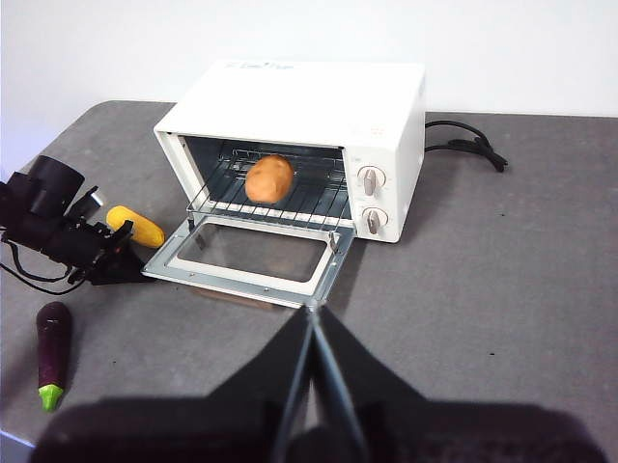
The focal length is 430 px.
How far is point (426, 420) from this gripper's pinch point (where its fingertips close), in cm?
8.0

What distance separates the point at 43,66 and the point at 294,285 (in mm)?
969

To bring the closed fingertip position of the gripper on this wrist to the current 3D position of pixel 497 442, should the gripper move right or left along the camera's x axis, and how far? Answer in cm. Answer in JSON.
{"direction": "right", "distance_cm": 2.2}

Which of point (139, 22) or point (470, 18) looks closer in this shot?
point (470, 18)

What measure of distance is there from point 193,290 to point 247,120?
0.276 meters

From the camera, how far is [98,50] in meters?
1.042

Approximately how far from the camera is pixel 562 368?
20.28 inches

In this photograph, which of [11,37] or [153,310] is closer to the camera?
[153,310]

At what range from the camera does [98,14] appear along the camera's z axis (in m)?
0.969

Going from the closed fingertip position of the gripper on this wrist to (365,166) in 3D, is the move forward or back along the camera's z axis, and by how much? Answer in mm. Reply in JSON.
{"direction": "forward", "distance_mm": 421}

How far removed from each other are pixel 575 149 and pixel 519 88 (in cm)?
16.0

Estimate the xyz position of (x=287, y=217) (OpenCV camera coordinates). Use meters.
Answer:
(-0.047, -0.020, 0.699)

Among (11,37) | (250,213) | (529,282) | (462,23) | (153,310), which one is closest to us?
(529,282)

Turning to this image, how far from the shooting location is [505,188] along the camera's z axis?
727 mm

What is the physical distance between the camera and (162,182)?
2.872 ft

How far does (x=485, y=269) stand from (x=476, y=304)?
61 mm

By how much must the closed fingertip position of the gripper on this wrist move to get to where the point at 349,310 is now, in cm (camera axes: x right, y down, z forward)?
(4.6, 8.7, 48.0)

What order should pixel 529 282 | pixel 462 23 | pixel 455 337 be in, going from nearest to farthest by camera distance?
pixel 455 337, pixel 529 282, pixel 462 23

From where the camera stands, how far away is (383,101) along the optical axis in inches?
23.19

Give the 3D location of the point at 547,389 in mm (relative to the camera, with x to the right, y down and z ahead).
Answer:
(265, 183, 502)

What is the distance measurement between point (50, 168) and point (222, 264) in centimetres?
27.3

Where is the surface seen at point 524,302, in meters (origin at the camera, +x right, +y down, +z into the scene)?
(0.276, 0.096, 0.580)

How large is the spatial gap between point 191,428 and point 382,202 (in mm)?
556

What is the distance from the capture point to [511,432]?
0.176 feet

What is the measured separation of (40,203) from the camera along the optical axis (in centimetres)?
56.1

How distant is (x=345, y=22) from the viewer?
2.725 feet

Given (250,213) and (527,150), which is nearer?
(250,213)
